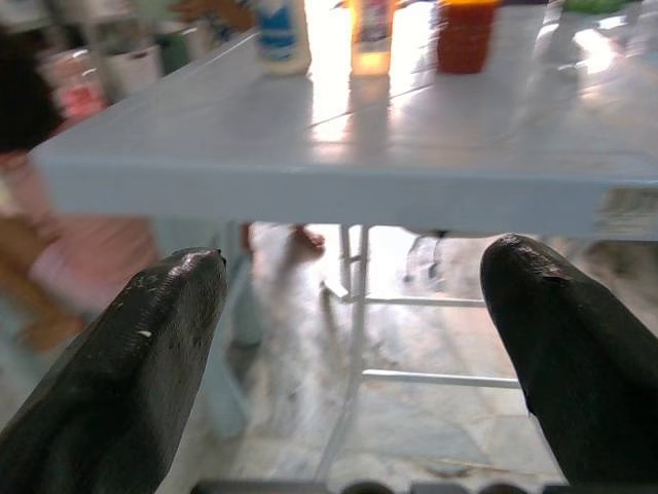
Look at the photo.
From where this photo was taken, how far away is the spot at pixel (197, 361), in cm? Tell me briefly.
8.3 cm or so.
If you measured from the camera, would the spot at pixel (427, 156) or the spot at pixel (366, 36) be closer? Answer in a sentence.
It's the spot at pixel (427, 156).
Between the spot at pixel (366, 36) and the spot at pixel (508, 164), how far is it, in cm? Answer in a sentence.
I get 22.4 cm.
